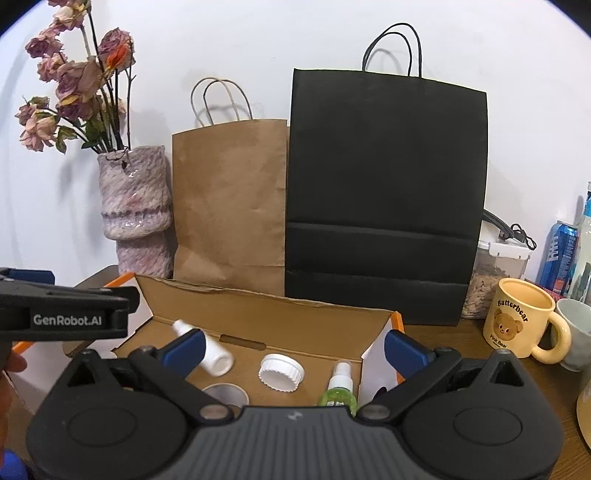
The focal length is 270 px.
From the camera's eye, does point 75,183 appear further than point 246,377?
Yes

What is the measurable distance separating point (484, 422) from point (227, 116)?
0.49 metres

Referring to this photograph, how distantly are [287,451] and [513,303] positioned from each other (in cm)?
34.0

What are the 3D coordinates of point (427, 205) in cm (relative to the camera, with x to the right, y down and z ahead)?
(15.7, -7.3, 29.9)

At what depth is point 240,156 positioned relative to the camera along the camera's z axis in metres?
0.37

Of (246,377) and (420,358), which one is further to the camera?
(246,377)

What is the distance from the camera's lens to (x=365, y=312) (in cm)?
25.8

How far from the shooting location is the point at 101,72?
23.2cm

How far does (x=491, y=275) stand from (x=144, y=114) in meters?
0.66

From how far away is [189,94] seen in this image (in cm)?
39.4

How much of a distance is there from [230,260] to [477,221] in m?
0.35

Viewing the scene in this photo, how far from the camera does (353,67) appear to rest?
0.34 meters

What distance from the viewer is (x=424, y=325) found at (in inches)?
13.77

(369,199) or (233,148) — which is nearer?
(369,199)

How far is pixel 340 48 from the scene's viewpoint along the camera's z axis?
0.33 metres

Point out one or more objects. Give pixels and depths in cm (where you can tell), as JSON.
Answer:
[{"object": "clear food jar", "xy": [488, 284]}, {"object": "white tape roll", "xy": [225, 395], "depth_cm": 20.7}, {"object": "white ribbed lid", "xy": [282, 371], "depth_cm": 22.1}, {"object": "green spray bottle", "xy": [338, 391], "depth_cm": 20.9}, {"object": "blue can", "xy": [558, 255]}, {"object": "yellow bear mug", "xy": [521, 321], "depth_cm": 24.6}]

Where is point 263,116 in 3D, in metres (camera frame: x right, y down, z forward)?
(-0.053, -0.243, 0.394)

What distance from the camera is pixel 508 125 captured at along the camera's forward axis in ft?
1.05
